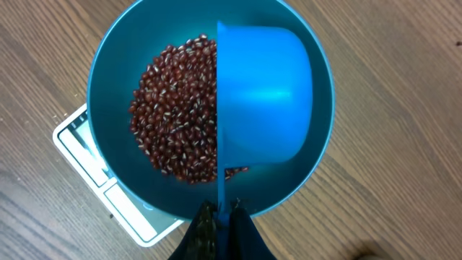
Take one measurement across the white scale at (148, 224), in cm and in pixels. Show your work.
Real size ≈ 15.2 cm
Edges: (66, 120), (163, 237)
Apparent size = sqrt((163 - 66)^2 + (237 - 120)^2) = 152 px
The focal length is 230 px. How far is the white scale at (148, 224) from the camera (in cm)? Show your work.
Depth = focal length * real size / apparent size = 230 * 15.2 / 152 = 23.0 cm
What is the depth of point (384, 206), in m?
0.277
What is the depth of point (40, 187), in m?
0.242
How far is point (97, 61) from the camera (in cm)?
15.4
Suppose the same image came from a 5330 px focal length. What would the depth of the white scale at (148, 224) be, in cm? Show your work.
Depth = focal length * real size / apparent size = 5330 * 15.2 / 152 = 533.0 cm
